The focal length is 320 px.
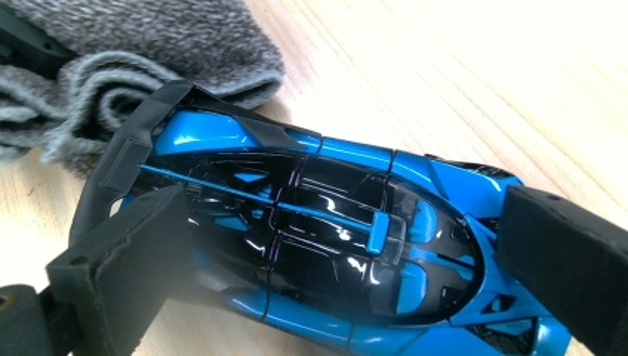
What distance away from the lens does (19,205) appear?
13.4 centimetres

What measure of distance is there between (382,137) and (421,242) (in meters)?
0.063

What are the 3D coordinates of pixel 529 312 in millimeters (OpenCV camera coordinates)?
(53, 33, 78)

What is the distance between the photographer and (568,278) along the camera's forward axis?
2.52 inches

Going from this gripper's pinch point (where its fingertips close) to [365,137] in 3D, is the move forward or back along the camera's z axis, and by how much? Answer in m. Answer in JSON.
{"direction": "forward", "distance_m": 0.025}

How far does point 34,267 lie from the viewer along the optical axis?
123 mm

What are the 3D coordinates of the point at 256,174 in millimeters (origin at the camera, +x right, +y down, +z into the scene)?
(-16, -1, 89)

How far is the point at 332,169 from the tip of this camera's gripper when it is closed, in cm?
2.7

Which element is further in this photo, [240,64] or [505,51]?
[505,51]

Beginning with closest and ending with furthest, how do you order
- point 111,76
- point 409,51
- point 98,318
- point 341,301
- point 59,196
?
1. point 98,318
2. point 341,301
3. point 111,76
4. point 59,196
5. point 409,51

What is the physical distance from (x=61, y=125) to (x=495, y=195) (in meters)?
0.140

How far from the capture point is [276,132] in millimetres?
98

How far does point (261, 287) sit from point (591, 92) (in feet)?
0.529

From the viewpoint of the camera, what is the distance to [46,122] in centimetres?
11.2

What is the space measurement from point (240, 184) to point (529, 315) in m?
0.080

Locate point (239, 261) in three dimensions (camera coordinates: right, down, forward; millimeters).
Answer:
(-19, 21, 80)

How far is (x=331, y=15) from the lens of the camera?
0.169m

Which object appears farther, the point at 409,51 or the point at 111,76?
the point at 409,51

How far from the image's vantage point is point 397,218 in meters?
0.088

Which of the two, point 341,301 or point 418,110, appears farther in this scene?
point 418,110

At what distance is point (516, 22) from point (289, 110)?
0.122m

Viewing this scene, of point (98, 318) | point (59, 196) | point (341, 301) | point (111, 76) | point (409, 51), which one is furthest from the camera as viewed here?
point (409, 51)

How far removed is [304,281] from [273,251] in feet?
0.034

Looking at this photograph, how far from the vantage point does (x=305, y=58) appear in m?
0.158

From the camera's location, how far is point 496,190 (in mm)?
88

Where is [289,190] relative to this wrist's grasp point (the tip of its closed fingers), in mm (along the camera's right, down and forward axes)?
(-15, -3, -28)

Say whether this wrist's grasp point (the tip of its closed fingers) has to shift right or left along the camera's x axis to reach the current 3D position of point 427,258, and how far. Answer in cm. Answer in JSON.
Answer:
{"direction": "right", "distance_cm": 2.0}
